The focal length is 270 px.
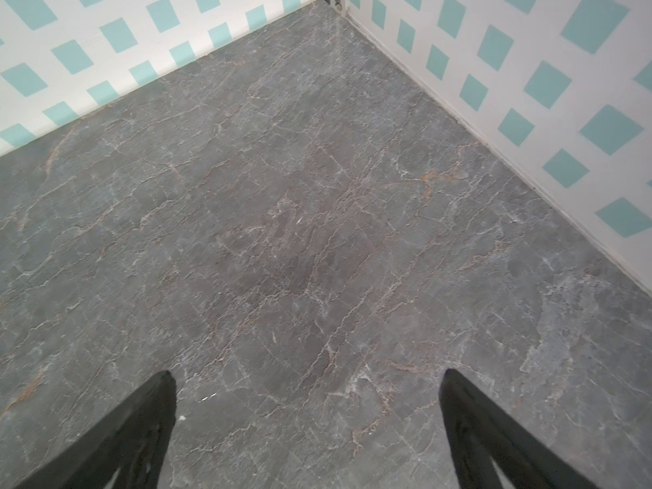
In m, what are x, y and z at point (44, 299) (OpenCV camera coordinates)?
(-0.264, 0.048, 0.240)

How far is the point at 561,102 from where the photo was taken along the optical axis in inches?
9.93

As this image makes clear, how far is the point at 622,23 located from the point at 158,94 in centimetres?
43.8

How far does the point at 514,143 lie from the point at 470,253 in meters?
0.155

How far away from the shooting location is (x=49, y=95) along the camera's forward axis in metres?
0.320

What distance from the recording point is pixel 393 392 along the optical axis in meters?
0.208

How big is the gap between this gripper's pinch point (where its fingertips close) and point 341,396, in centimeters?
12.7

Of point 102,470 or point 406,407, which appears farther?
point 406,407

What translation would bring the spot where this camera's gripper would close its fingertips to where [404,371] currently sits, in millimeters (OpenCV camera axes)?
(66, 41, 117)

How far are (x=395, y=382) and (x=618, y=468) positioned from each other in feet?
0.456

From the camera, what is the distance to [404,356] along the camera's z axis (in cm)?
21.6

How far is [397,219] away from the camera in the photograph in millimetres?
257

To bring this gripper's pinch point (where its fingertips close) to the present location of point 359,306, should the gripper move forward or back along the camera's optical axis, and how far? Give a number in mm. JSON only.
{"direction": "forward", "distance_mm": 134}

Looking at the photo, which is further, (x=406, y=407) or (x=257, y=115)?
(x=257, y=115)

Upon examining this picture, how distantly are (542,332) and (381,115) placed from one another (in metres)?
0.234

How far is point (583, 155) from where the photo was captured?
10.26 inches

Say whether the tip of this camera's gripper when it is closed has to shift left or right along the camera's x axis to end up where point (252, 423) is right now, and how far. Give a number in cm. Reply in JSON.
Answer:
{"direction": "left", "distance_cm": 4.7}

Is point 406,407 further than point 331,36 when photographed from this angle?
No

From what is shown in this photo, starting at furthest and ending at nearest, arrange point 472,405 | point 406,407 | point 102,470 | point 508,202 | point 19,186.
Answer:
point 19,186 > point 508,202 > point 406,407 > point 472,405 > point 102,470

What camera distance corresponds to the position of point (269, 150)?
290 millimetres

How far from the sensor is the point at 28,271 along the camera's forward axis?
25.0cm

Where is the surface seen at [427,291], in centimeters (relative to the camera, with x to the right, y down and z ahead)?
(8.2, 3.6, 23.3)

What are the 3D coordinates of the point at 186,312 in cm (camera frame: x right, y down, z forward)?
(-12.1, 5.5, 23.2)

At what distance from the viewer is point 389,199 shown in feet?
0.866

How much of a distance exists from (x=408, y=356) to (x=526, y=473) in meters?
0.154

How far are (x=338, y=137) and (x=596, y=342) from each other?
265mm

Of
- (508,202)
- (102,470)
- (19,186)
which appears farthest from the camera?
(19,186)
